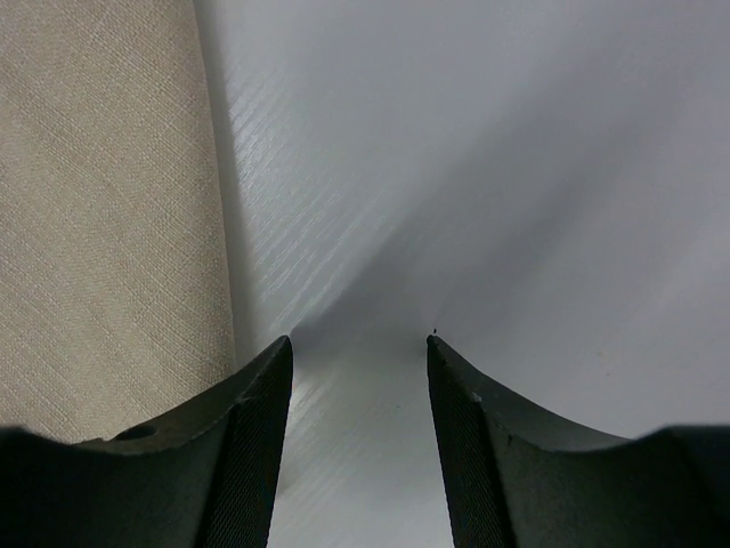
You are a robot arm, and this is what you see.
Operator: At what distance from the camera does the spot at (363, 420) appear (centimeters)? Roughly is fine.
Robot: 16 cm
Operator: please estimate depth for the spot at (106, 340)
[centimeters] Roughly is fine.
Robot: 15 cm
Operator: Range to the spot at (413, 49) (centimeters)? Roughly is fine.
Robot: 13 cm
